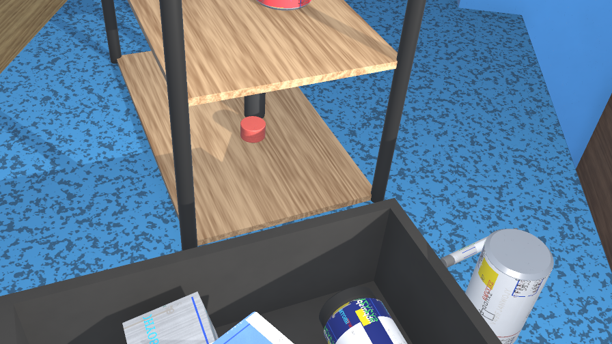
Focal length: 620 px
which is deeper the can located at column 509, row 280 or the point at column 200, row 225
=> The point at column 200, row 225.
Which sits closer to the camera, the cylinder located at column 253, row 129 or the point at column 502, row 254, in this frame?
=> The point at column 502, row 254.
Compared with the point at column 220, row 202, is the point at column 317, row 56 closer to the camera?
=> Yes.
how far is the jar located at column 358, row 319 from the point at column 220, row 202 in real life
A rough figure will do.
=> ~27 cm.
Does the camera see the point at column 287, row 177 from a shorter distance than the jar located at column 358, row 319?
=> No.
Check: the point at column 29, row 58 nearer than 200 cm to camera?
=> Yes.
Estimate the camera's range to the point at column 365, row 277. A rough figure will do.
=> ~69 cm.
